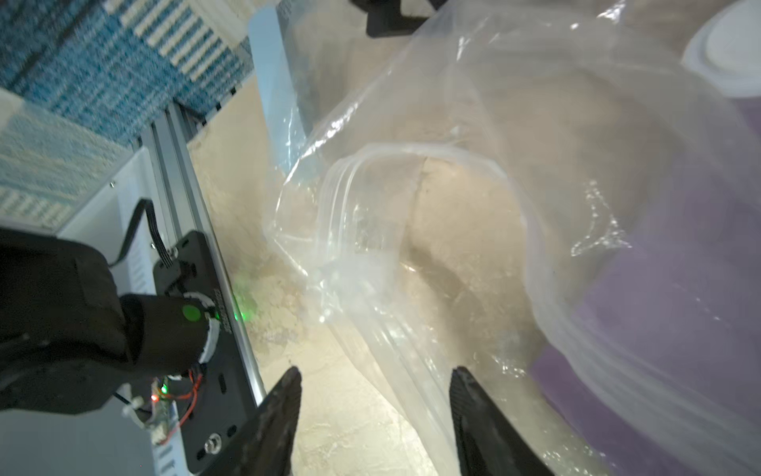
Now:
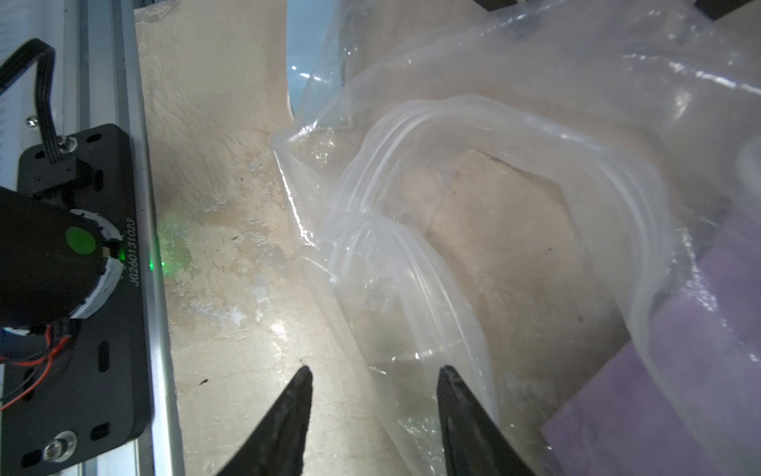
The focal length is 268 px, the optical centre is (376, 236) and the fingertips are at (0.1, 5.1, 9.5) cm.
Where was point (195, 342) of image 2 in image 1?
[271, 361]
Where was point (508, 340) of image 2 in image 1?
[495, 304]
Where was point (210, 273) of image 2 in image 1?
[270, 311]
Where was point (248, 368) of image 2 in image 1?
[307, 372]
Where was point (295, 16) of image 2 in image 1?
[273, 113]
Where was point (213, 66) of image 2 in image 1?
[239, 163]
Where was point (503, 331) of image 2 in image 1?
[489, 297]
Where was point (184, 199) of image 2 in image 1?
[243, 265]
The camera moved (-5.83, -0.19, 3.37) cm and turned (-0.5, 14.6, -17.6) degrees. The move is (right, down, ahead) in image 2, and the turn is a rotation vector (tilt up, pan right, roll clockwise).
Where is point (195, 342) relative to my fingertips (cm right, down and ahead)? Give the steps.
Same point in image 1: (271, 361)
Lens distortion: small, but non-square pixels can throw off triangulation
Depth by eye: about 15.9 cm
Right of the camera: about -10.8 cm
Down from the camera: about 5.9 cm
From the fingertips = (right, down, depth) - fingertips = (-10.8, 5.9, 15.9) - (0.1, 5.1, 9.5) = (-10.9, 0.8, 6.4) cm
If I closed now, would that point be between the fingertips? no
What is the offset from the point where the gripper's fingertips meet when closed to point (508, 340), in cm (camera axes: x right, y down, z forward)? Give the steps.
Same point in image 1: (495, 304)
Lens distortion: small
Without the rotation = (495, 304) rotated by (0.5, -14.6, 17.6) degrees = (398, 318)
Shift in x = 398 - 508 = -110 px
Pixels from centre = 398 - 376 = 22 px
Depth = (focal length * move right - pixels from centre * move ahead) / shift = (268 * (-5.83) - 22 * 3.37) / (-110) = (-1562.44 - 74.14) / (-110) = -1636.58 / (-110) = 14.9 cm
Right of the camera: about 7.3 cm
Down from the camera: about 5.4 cm
From the fingertips = (right, down, depth) - fingertips = (7.3, 5.4, 14.9) - (0.1, 5.1, 9.5) = (7.2, 0.3, 5.4) cm
If I closed now, would that point be between the fingertips? no
